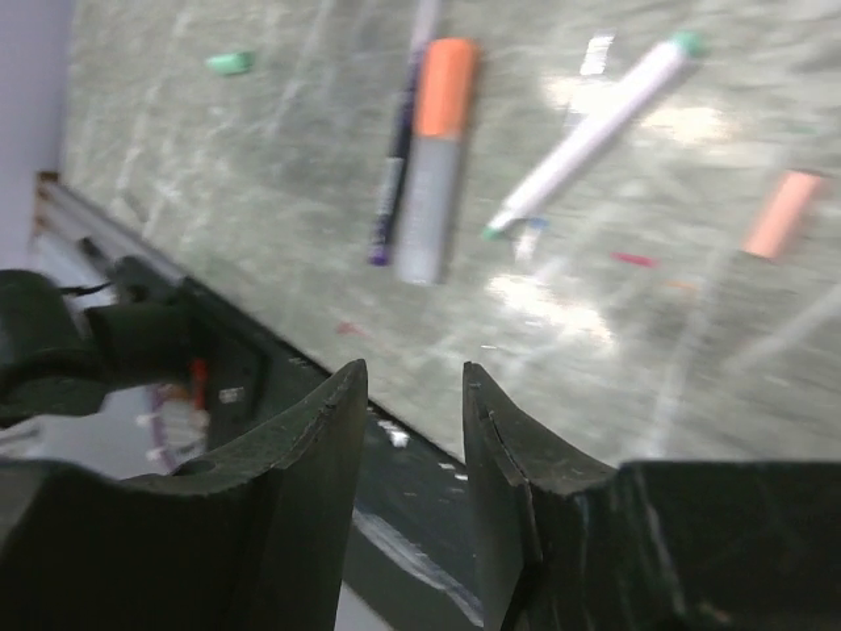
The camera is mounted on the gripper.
Guess how far the orange cap at (451, 59) is from the lens.

Around 0.236 m.

How far must the arm move sideways so the gripper is aligned with the orange cap at (451, 59)?

That's 0.013 m to the right.

Can you tell me the distance from the gripper's fingers to the white pen at (652, 72)?

That's about 0.150 m.

Whether the teal-green cap at (687, 40) is to the gripper's right.

Yes

Along the approach vector, what's the offset from the TCP to the teal-green cap at (687, 40)?

Approximately 0.121 m.

